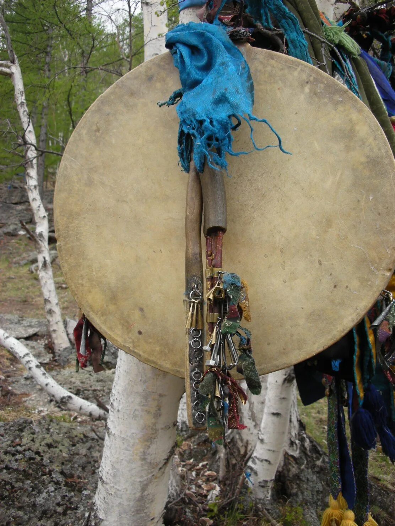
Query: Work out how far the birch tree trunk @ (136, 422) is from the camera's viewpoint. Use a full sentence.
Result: The birch tree trunk @ (136, 422) lies at roughly 1.53 metres from the camera.
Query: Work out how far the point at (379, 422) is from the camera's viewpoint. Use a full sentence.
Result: The point at (379, 422) lies at roughly 1.49 metres from the camera.
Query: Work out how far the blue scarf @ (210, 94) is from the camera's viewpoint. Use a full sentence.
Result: The blue scarf @ (210, 94) lies at roughly 1.19 metres from the camera.
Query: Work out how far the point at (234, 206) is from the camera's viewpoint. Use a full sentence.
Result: The point at (234, 206) lies at roughly 1.26 metres from the camera.
